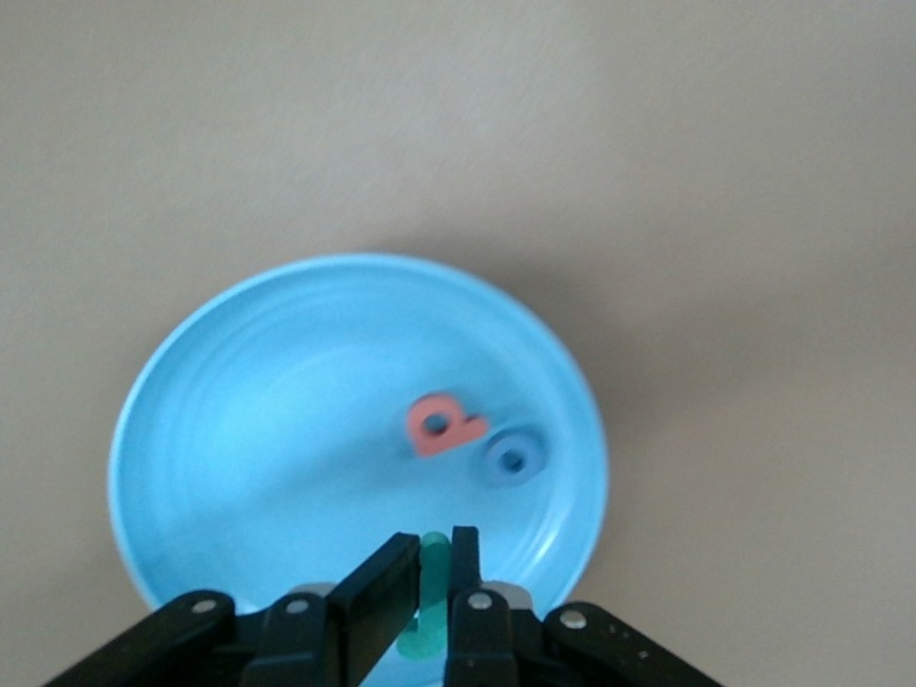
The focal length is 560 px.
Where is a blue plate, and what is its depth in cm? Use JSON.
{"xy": [268, 461], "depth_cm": 23.7}
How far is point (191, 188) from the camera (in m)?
0.21
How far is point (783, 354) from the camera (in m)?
0.26
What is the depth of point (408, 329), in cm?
23.1
